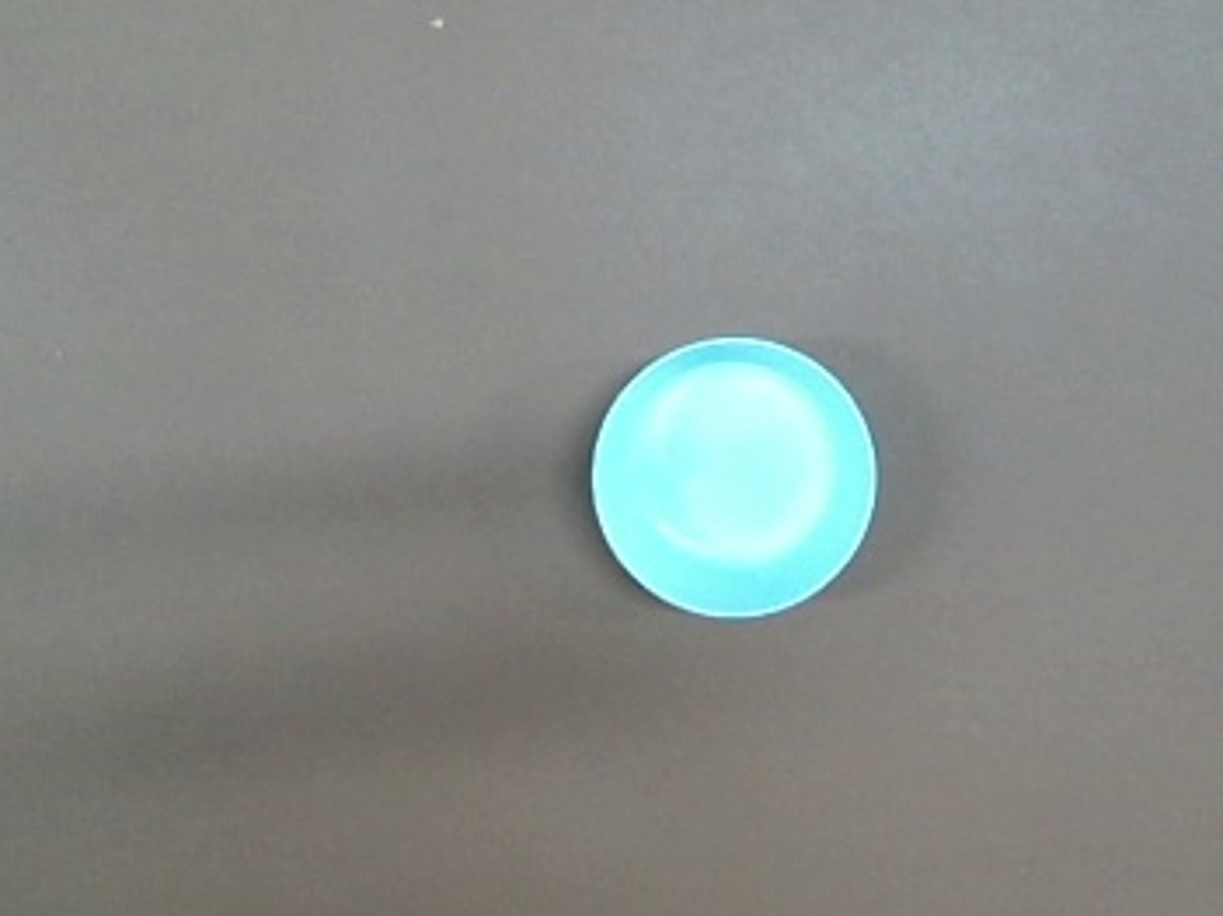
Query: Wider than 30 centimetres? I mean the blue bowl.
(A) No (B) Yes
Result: A
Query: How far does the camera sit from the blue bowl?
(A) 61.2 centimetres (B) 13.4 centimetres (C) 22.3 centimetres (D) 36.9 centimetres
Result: A
